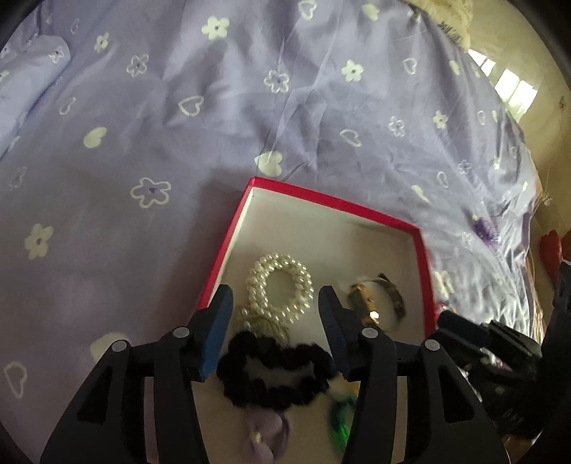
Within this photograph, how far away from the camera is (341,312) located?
9.0 centimetres

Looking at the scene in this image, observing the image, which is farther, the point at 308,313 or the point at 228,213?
the point at 228,213

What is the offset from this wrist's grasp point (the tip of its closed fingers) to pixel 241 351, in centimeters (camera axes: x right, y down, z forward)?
(-2.3, 4.5, 0.5)

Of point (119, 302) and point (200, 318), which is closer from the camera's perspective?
point (200, 318)

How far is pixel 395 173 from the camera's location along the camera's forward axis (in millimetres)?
298

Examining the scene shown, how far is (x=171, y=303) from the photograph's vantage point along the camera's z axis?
0.148m

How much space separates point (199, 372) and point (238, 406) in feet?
0.297

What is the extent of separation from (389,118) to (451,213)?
215mm

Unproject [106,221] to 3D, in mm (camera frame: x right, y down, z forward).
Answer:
(-156, -13, 160)

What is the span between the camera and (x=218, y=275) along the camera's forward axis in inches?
6.61

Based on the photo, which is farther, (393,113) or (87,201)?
(393,113)

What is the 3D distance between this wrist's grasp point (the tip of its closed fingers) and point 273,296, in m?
0.047

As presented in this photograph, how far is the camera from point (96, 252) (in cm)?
14.4

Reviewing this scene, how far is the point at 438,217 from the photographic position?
0.282 meters

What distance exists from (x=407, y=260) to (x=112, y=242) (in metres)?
0.306

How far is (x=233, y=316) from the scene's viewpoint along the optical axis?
0.530 ft

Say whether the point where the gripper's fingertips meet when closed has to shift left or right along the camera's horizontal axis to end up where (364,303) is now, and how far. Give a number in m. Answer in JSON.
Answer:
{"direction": "right", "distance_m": 0.077}

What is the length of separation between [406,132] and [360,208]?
0.891ft

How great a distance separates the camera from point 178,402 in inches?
1.70

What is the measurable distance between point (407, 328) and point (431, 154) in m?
0.383

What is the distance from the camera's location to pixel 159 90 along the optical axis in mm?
242

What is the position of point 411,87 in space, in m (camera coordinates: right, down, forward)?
(0.278, -0.301, 0.309)

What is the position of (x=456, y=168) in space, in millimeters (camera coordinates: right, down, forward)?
(445, -164, 384)

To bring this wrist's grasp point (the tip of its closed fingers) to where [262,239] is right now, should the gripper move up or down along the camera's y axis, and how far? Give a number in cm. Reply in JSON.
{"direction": "up", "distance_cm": 3.1}

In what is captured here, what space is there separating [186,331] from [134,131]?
26.8cm

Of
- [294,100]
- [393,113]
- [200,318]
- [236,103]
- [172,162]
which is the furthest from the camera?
[393,113]

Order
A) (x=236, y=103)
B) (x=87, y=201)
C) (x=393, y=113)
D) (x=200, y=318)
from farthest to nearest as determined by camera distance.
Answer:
(x=393, y=113) → (x=236, y=103) → (x=87, y=201) → (x=200, y=318)
